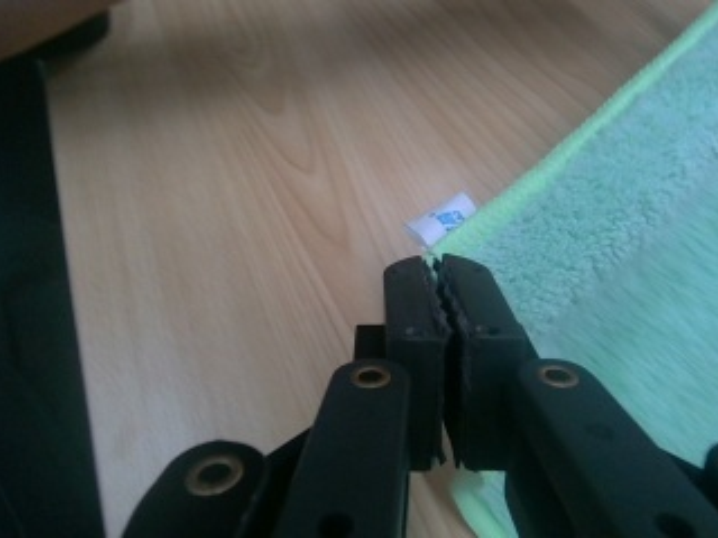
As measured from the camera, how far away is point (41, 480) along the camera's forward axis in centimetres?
16.3

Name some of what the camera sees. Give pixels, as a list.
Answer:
- little white care tag [443,218]

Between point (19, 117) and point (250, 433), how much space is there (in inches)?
8.47

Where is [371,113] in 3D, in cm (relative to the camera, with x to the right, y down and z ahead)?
(0.6, -6.9, 21.5)

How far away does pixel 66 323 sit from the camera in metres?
0.194

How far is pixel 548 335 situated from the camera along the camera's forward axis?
6.14 inches

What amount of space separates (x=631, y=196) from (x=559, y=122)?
48mm

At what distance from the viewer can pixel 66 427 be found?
0.559 ft

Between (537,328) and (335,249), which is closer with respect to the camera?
(537,328)

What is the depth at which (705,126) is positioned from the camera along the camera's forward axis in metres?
0.179

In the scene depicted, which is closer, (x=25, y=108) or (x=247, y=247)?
(x=247, y=247)

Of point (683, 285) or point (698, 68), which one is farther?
point (698, 68)

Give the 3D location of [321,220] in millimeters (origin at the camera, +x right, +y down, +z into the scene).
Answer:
(-14, -19, 189)

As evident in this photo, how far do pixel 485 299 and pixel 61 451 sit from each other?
0.154 metres

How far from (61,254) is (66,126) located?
6.4cm

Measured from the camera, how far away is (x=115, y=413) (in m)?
0.163

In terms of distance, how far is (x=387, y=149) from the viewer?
0.666ft

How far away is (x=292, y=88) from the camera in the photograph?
229 mm
